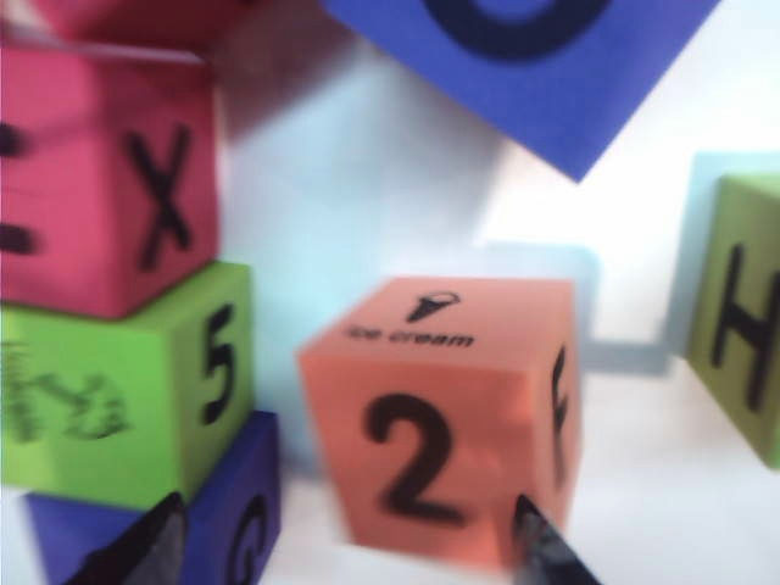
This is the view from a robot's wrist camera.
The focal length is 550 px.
To grab the lime green block at (735, 335), do I steer left or right? Answer in JSON. -> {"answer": "right"}
how far away is the lime green block at (735, 335) from the camera in this shot
Give it in millimetres. Answer in JSON. -> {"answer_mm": 123}
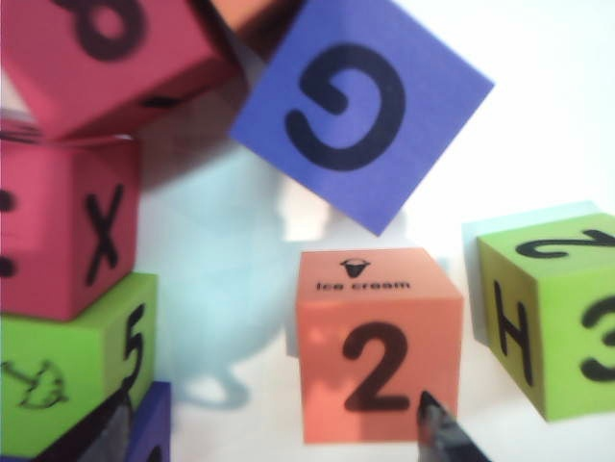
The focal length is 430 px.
To grab the lime green block at (548, 274), do I steer left or right? Answer in JSON. -> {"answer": "right"}
how far away is the lime green block at (548, 274) from the camera in this shot
Give it in millimetres. Answer in JSON. -> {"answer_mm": 128}
